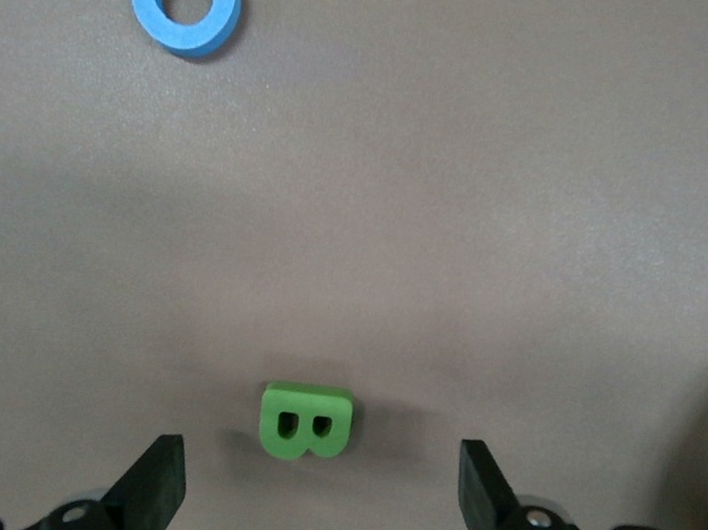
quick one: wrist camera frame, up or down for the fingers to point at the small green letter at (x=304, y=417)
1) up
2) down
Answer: 1
